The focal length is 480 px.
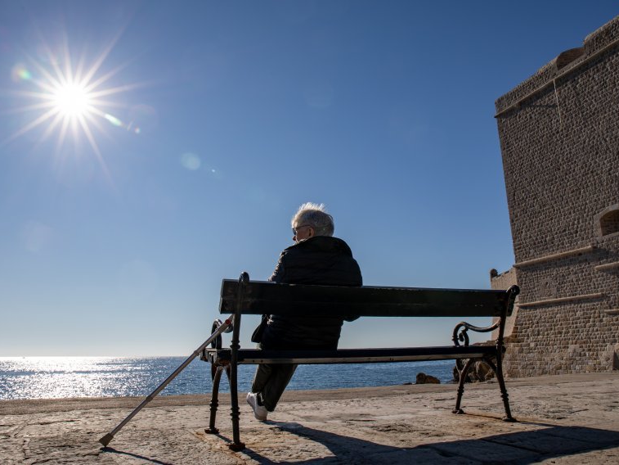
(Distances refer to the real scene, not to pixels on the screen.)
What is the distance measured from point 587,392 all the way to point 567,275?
9.75 meters

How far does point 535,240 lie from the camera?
14.0 m

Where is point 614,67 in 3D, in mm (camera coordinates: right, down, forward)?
(7753, -4188, 12046)

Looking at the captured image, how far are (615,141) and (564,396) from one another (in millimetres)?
10306

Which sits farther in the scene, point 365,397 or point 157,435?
point 365,397

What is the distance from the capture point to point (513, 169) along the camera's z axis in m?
14.8

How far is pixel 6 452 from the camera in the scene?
2.11m

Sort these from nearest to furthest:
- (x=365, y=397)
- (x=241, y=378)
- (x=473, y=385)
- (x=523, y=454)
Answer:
(x=523, y=454) < (x=365, y=397) < (x=473, y=385) < (x=241, y=378)

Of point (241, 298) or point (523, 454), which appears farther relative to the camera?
point (241, 298)

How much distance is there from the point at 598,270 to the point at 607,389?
8782mm

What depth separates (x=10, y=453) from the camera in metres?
2.07

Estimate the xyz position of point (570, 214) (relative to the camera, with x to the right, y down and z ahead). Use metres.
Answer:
(7.17, -0.51, 13.03)

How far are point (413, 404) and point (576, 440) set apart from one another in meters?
1.68

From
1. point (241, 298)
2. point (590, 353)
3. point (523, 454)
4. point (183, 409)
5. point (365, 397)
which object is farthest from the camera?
point (590, 353)

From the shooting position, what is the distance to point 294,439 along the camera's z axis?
7.85 ft

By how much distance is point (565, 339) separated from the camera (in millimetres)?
12885

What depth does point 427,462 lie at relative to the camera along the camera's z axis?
1.81 metres

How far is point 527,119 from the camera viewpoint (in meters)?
14.4

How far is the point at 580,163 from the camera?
1277cm

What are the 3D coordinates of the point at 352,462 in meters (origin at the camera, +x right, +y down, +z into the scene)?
(0.17, 0.89, 1.84)

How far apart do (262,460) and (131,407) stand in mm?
2230

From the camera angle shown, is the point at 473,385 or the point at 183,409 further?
the point at 473,385

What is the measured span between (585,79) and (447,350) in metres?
13.0
